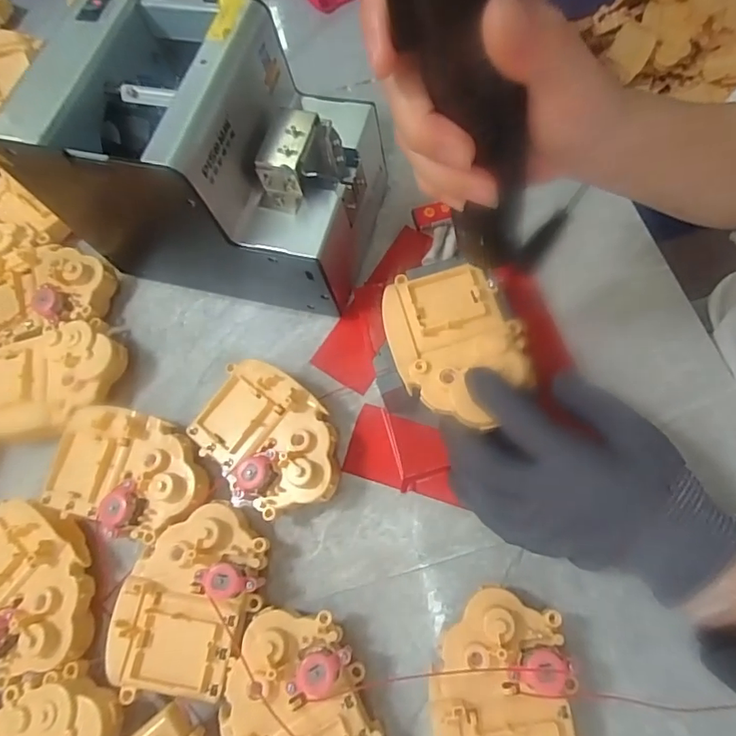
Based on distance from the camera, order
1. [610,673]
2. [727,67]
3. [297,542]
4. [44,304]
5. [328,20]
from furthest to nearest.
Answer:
[727,67] > [328,20] > [44,304] > [297,542] > [610,673]

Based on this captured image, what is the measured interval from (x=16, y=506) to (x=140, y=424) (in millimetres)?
91

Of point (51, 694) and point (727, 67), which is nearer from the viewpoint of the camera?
point (51, 694)

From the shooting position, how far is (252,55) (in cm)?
29.7

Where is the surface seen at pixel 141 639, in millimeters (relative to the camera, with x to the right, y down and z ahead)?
(-122, 146, 294)

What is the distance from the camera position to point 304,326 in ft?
1.250

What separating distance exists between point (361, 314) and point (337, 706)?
23.4 centimetres

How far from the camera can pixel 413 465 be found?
329 millimetres

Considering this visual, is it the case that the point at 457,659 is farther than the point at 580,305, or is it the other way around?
the point at 580,305

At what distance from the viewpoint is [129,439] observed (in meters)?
0.339

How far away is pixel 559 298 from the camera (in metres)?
0.364

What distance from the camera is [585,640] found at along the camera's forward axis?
0.285m

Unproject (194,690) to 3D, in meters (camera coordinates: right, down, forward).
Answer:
(-0.090, 0.169, 0.285)

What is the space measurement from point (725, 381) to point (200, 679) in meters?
0.353

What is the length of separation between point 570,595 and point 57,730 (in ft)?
0.915

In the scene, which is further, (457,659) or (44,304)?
(44,304)

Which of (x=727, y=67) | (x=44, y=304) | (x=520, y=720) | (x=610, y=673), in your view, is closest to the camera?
(x=520, y=720)

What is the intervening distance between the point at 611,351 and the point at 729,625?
168 mm

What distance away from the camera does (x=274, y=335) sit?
38.2 cm

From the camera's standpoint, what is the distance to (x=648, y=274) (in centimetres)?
35.3

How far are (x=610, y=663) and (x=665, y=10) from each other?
830 mm

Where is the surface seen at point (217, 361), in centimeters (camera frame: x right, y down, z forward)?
(-10.8, -0.5, 38.2)

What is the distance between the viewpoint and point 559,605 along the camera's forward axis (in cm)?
29.3
